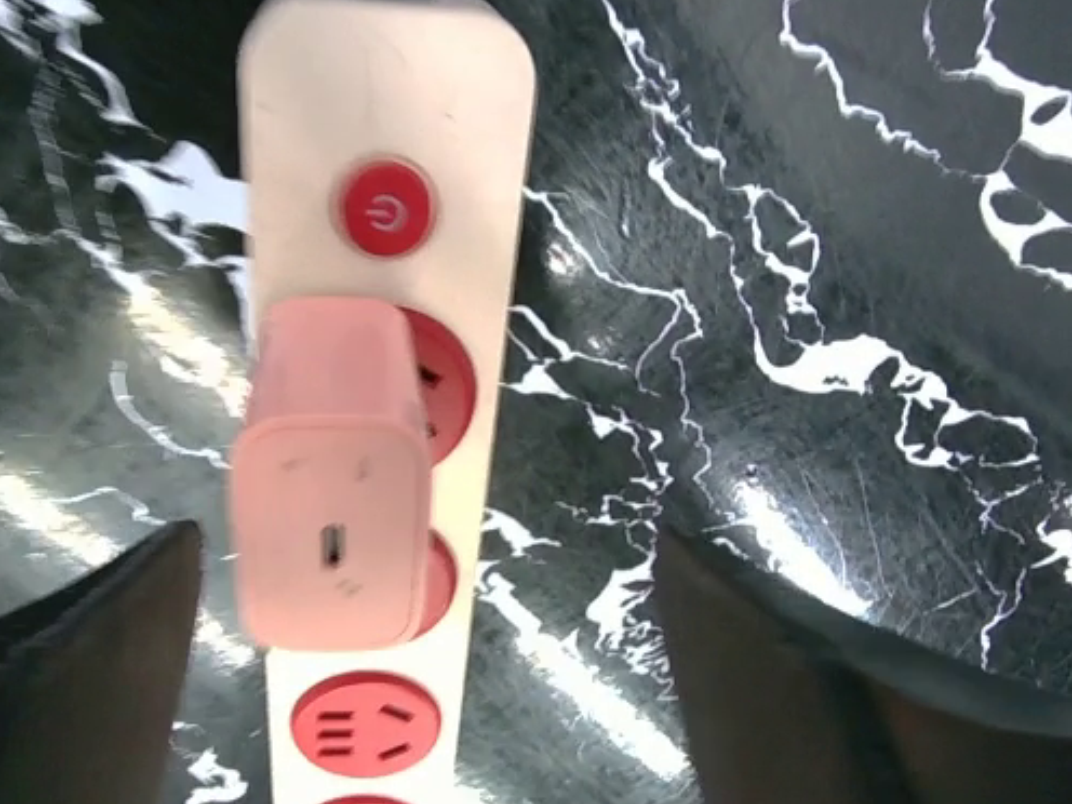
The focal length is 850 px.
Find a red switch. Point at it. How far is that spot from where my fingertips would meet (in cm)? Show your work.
Where the fingertips would meet: at (426, 545), depth: about 14.9 cm
Red switch: at (387, 210), depth: about 14.1 cm
Forward = object depth - fingertip depth = 14.1 - 14.9 = -0.8 cm
Right of the fingertips: about -0.6 cm
Down from the fingertips: about -5.7 cm
Total distance = sqrt(forward^2 + right^2 + down^2) = sqrt((-0.8)^2 + (-0.6)^2 + (-5.7)^2) = 5.8 cm
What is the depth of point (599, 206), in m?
0.174
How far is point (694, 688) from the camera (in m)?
0.127
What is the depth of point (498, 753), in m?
0.259
